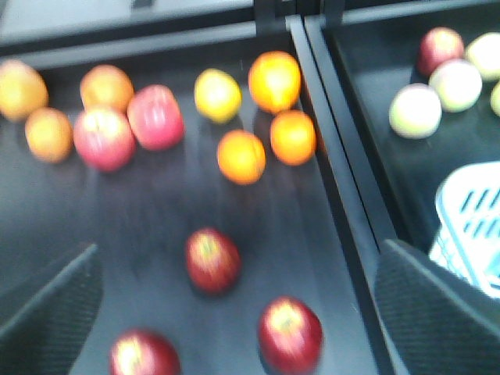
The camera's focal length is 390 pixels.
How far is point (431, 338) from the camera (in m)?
0.090
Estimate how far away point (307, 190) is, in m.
0.597
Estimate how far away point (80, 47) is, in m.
0.834
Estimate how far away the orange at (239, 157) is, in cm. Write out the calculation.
Actual span ≈ 7.3 cm
Edge pixels: (217, 157), (265, 157)
Span in pixels = 265 − 217 = 48 px
Distance = focal length × actual span ÷ span in pixels = 390 × 7.3 ÷ 48 = 59.3 cm
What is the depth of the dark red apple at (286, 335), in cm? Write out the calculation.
Actual span ≈ 6.7 cm
Edge pixels: (258, 335), (322, 335)
Span in pixels = 322 − 258 = 64 px
Distance = focal length × actual span ÷ span in pixels = 390 × 6.7 ÷ 64 = 40.8 cm
